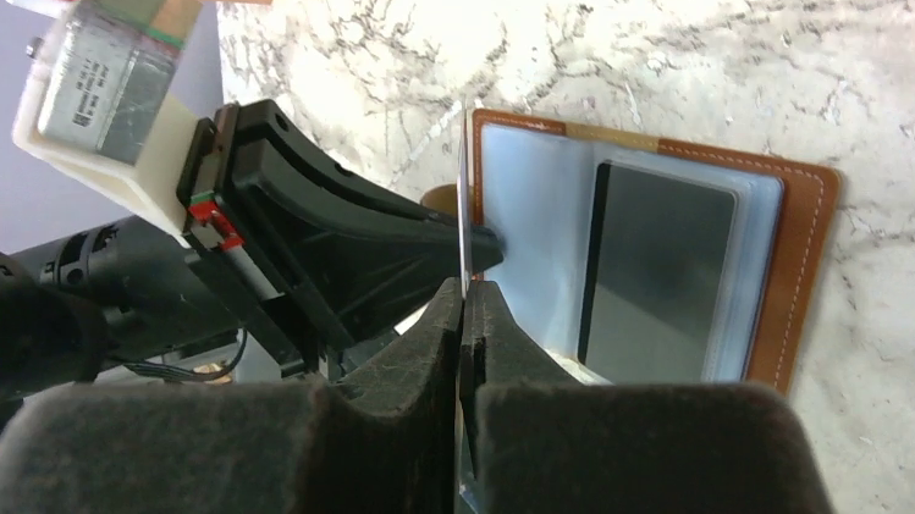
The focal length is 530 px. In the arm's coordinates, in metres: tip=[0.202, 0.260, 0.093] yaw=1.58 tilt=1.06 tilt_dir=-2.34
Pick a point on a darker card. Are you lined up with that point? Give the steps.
Darker card: at (659, 276)
Going straight down, the gripper lands at: (630, 247)
Offset right in the picture ≈ 0.013 m
Offset up in the picture ≈ -0.008 m
Picture right, in the arm's axes = (cos(yaw), sin(yaw)) = (cos(1.58), sin(1.58)) = (-0.009, 1.000)
Picture up, in the arm's axes = (-sin(yaw), cos(yaw)) = (-1.000, -0.009)
Move = offset right × picture right + offset up × picture up = 0.013 × (-0.009, 1.000) + (-0.008) × (-1.000, -0.009) = (0.008, 0.013) m
Goal = tip + move = (0.202, 0.260) + (0.008, 0.013) = (0.210, 0.273) m
Length of the move = √(0.008² + 0.013²) = 0.015 m
Lined up (within 0.02 m)? 0.015 < 0.02, so yes
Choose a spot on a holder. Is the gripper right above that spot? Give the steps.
Holder: at (810, 258)
Going straight down, the gripper lands at: (630, 247)
Offset right in the picture ≈ 0.057 m
Offset up in the picture ≈ 0.006 m, after correcting for the viewing angle (in raw pixels, the point is below the landing spot)
Picture right, in the arm's axes = (cos(yaw), sin(yaw)) = (cos(1.58), sin(1.58)) = (-0.009, 1.000)
Picture up, in the arm's axes = (-sin(yaw), cos(yaw)) = (-1.000, -0.009)
Move = offset right × picture right + offset up × picture up = 0.057 × (-0.009, 1.000) + 0.006 × (-1.000, -0.009) = (-0.007, 0.057) m
Goal = tip + move = (0.202, 0.260) + (-0.007, 0.057) = (0.195, 0.317) m
Length of the move = √((-0.007)² + 0.057²) = 0.057 m
Lined up (within 0.02 m)? 0.057 ≥ 0.02, so no
